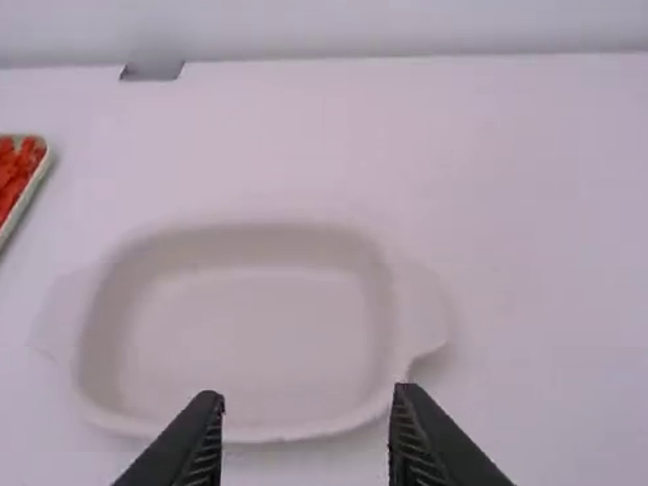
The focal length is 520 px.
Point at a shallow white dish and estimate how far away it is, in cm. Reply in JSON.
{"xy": [300, 319], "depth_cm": 33.2}
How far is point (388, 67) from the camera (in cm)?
51.6
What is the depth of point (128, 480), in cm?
6.3
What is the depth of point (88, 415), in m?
0.264
